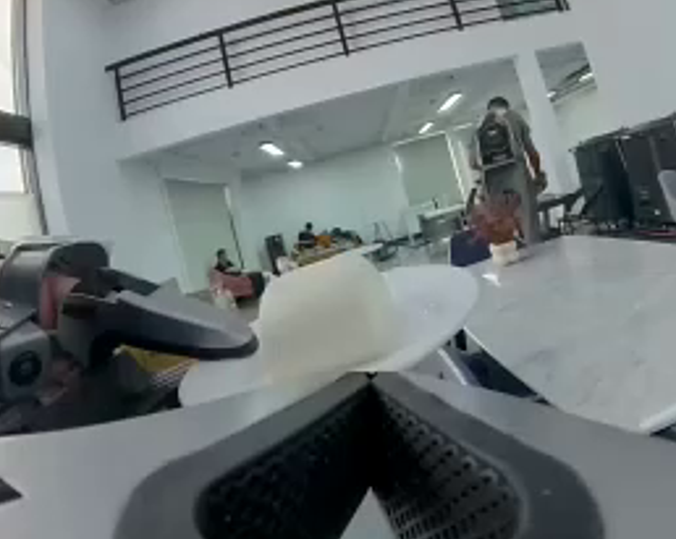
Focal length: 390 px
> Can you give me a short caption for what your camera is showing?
A pale brimmed hat sits in front of a robot gripper in a bright, high-ceilinged room with people in the background.
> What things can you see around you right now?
I can see a pale hat, pale tables, a small plant-like item in a light pot, a few people, a railing, ceiling lights and dark equipment.
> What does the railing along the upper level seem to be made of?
It seems to be made of dark-painted metal.
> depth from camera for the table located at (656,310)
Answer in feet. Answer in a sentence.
The table located at (656,310) appears at a camera distance of 2.2 ft.
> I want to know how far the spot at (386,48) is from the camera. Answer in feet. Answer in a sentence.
Looking through the camera, the spot at (386,48) is about 13.6 ft away.
